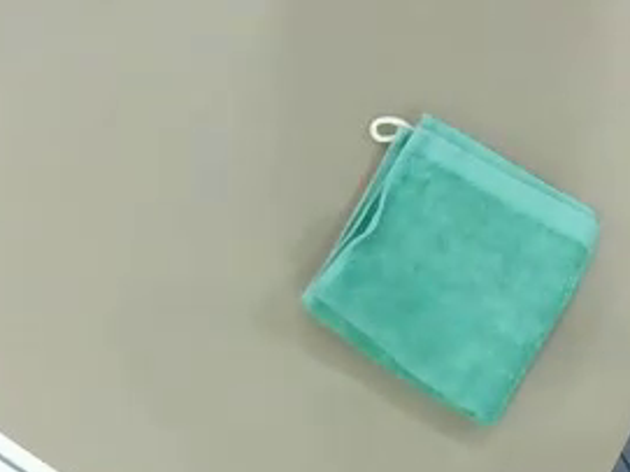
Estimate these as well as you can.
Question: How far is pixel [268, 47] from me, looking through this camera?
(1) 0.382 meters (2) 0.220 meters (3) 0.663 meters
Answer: (3)

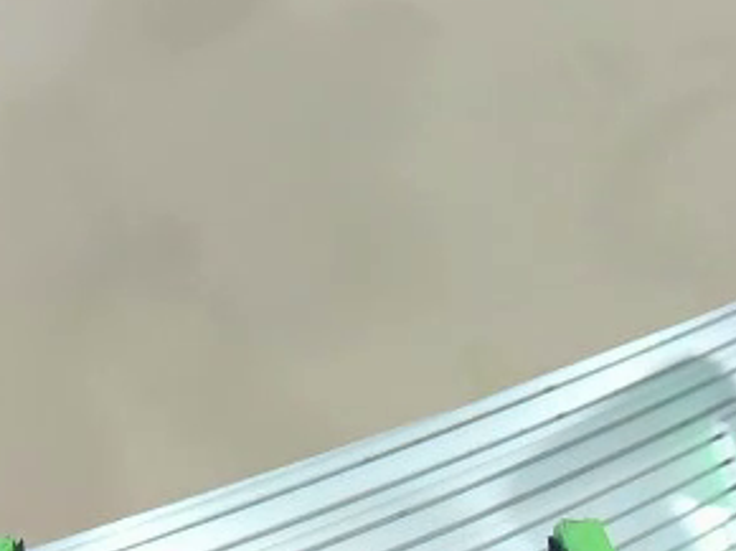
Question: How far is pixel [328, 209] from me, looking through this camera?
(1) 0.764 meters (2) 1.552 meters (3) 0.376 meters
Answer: (1)

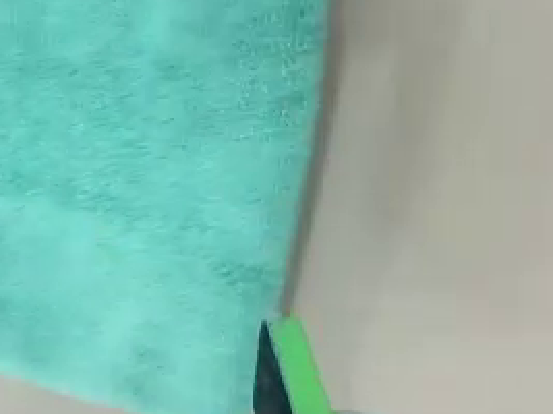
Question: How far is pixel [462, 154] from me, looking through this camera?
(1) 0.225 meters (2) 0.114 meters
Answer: (1)

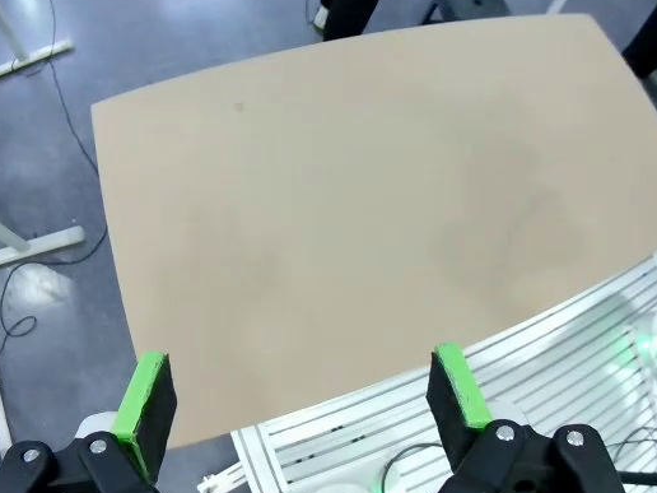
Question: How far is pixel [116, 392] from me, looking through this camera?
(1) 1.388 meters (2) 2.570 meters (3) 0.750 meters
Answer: (1)

